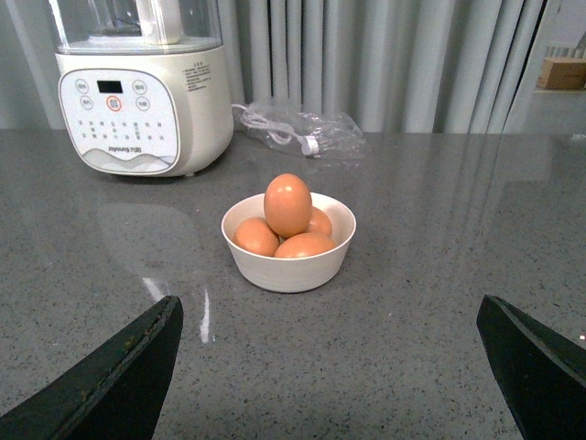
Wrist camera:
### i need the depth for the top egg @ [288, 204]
around 11.8in

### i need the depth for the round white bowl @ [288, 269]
around 11.1in

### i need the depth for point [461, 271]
around 13.2in

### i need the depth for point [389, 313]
around 11.4in

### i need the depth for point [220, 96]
around 20.1in

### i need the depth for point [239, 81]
around 26.9in

